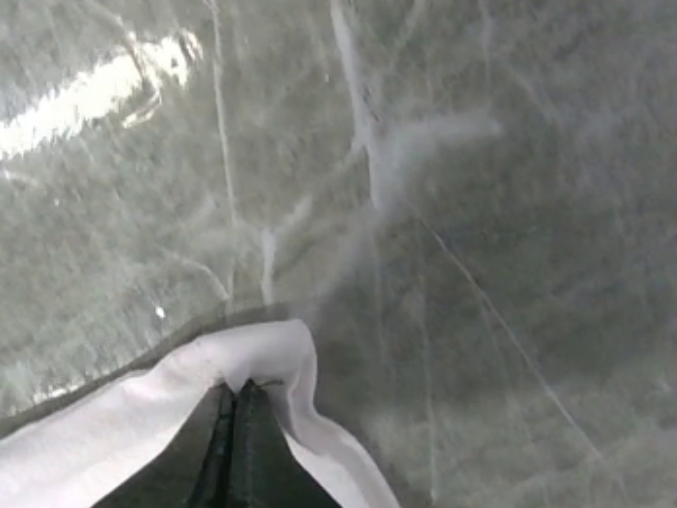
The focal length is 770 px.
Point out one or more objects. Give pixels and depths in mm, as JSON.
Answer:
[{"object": "white t-shirt", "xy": [298, 359], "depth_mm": 145}]

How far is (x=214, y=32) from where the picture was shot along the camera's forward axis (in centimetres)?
12.5

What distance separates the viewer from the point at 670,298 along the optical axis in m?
0.138

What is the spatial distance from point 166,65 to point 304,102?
0.024 m

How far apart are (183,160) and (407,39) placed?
0.042 metres

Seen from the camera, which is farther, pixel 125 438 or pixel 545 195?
pixel 125 438

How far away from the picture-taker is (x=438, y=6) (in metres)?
0.122

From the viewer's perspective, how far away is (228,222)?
13.6cm

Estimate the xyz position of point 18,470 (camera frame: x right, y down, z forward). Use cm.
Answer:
(-7.0, 4.7, 15.9)

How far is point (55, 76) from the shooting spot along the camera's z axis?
0.420 ft

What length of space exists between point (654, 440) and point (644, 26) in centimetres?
7.6

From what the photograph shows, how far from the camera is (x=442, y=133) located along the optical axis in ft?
0.423

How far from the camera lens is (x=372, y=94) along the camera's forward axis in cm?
12.7

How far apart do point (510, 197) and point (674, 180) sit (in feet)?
0.084

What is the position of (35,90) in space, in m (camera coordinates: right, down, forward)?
(-0.052, -0.028, 0.129)

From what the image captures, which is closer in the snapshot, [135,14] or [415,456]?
[135,14]

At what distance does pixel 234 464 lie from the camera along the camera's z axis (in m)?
0.103

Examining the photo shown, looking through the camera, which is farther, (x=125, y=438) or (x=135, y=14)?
(x=125, y=438)
